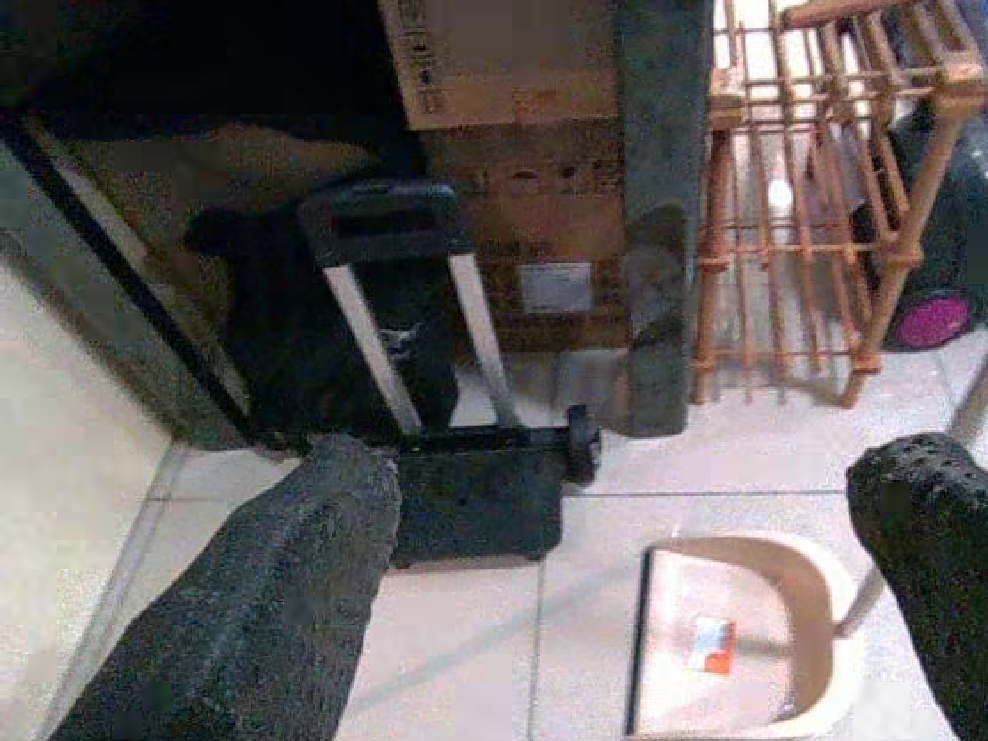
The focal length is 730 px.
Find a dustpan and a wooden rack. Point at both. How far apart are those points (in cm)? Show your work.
Dustpan: at (743, 661), depth: about 81.5 cm
Wooden rack: at (839, 71), depth: about 68.7 cm
Gap across the image: about 60.8 cm
Depth gap = 81.5 - 68.7 = 12.8 cm
Straight-line distance = sqrt(gap across the image^2 + depth gap^2) = sqrt(60.8^2 + 12.8^2) = 62.1 cm
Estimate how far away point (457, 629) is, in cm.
88.2
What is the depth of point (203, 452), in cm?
111.2
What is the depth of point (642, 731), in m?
0.793
